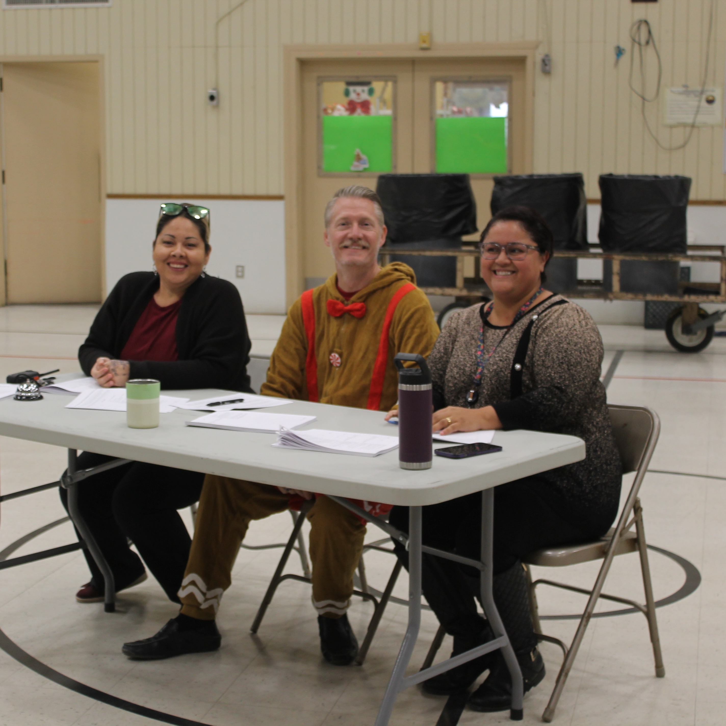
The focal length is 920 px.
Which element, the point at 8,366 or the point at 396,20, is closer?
the point at 8,366

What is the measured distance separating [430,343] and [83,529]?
1.12 meters

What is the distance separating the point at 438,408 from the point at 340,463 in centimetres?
69

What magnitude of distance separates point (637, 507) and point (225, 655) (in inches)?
44.1

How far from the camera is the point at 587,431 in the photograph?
2.15m

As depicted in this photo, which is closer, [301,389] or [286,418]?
[286,418]

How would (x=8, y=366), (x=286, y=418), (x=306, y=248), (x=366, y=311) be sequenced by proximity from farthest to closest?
1. (x=306, y=248)
2. (x=8, y=366)
3. (x=366, y=311)
4. (x=286, y=418)

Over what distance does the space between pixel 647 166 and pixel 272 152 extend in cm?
388

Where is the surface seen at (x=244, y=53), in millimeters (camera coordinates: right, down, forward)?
(-1250, -3279, 9688)

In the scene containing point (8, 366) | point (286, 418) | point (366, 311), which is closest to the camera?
point (286, 418)

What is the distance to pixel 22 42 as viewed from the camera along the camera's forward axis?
10047 millimetres

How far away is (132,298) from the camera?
286cm

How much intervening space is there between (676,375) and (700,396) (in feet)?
2.67

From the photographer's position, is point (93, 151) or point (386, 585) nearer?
point (386, 585)

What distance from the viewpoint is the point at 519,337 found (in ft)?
7.28

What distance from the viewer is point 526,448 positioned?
1.87m

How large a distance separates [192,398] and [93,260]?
9305mm

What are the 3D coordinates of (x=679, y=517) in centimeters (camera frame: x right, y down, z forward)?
(119, 58, 344)

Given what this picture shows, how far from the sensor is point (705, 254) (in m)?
9.32

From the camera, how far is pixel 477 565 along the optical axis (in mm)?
1988

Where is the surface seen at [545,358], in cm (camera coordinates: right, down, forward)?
(43, -1, 216)

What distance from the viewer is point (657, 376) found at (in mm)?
6594

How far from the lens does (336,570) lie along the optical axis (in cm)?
231
